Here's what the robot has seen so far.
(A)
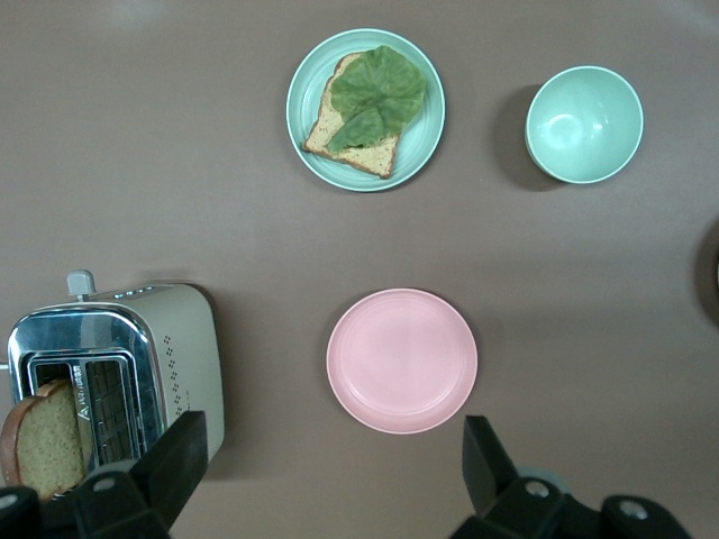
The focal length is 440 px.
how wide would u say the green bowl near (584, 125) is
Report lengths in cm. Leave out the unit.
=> 13.5
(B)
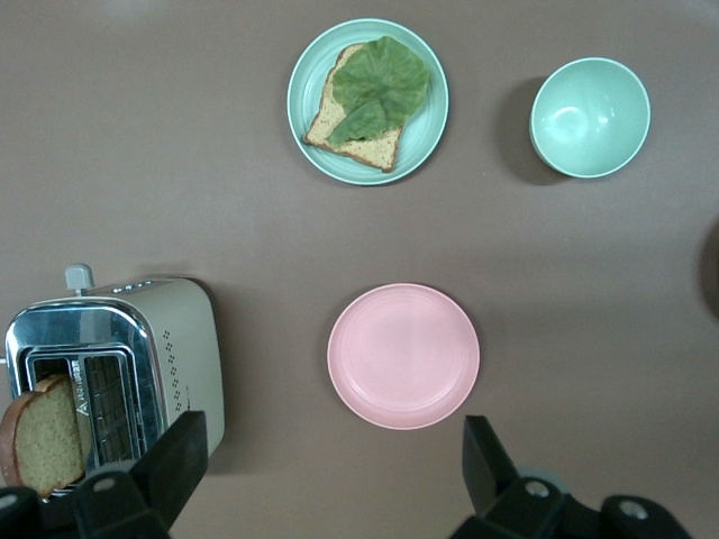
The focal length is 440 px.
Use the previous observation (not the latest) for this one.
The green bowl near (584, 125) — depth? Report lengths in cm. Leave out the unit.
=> 54.4
